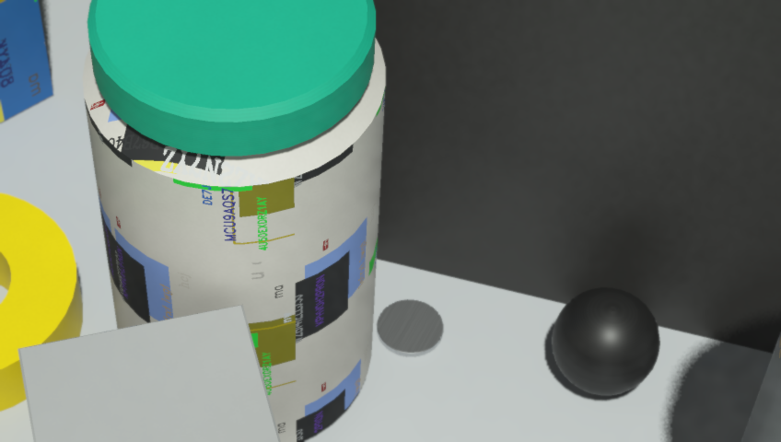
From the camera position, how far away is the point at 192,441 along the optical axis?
38.5cm

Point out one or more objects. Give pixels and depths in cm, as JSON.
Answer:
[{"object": "coin", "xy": [410, 328], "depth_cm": 50.1}]

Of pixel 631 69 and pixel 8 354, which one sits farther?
pixel 8 354

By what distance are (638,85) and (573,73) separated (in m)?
0.017

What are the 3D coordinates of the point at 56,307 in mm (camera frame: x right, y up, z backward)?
(-93, -24, -480)

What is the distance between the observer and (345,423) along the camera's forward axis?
482mm

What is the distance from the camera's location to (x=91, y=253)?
51.7 cm

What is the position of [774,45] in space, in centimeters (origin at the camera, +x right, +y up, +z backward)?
(9.2, 4.2, -41.5)

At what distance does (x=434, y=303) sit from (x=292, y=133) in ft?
0.467

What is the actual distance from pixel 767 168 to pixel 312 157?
0.130 m

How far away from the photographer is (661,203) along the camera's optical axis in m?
0.467

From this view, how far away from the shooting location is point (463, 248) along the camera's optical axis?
504 mm

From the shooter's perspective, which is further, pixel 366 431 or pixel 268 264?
pixel 366 431

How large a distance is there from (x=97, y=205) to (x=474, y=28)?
0.151 metres

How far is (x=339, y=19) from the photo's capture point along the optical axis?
1.277ft

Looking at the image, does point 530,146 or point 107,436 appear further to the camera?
point 530,146

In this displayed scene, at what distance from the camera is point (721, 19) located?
413mm

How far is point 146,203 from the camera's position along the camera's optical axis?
395 millimetres
